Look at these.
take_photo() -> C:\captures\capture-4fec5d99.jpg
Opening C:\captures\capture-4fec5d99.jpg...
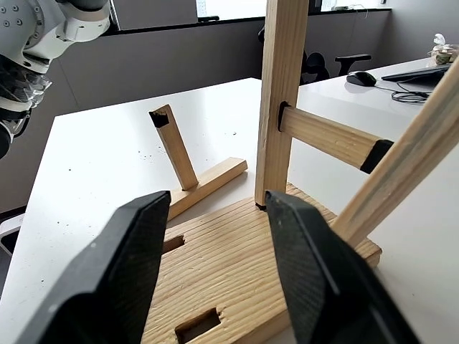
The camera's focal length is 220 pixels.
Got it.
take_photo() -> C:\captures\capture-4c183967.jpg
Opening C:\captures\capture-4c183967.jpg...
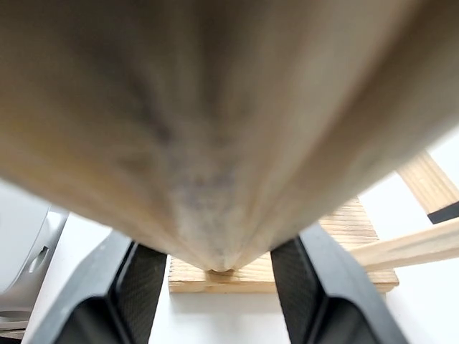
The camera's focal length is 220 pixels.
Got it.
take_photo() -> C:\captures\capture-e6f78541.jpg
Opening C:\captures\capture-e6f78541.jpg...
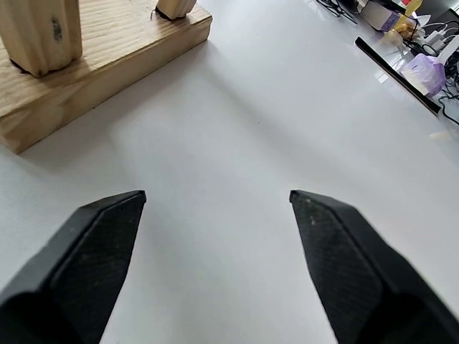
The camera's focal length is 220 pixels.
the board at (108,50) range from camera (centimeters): 15
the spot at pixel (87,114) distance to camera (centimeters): 15
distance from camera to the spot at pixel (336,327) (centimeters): 7
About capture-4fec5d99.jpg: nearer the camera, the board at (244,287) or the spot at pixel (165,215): spot at pixel (165,215)
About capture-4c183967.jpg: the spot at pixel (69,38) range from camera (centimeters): 3
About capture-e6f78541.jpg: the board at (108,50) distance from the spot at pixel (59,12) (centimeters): 4
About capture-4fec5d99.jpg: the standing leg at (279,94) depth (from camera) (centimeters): 21
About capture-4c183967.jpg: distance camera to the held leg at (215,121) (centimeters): 3
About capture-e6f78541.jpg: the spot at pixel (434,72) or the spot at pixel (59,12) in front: spot at pixel (59,12)
